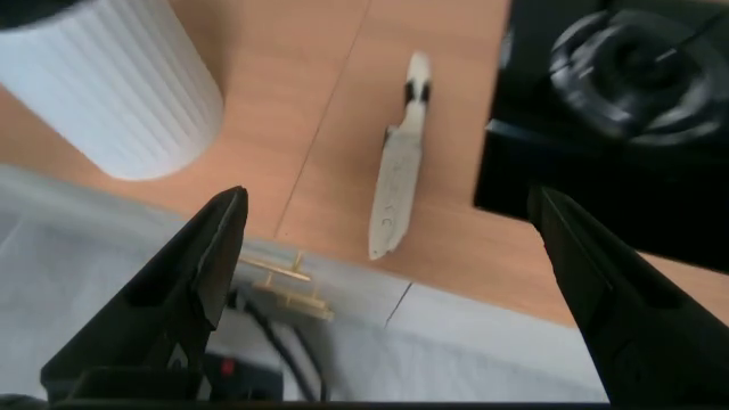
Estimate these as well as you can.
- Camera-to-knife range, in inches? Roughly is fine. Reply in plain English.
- Roughly 15in from the viewpoint.
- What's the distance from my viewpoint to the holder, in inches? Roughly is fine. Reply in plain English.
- Looks like 12in.
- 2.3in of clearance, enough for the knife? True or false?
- True
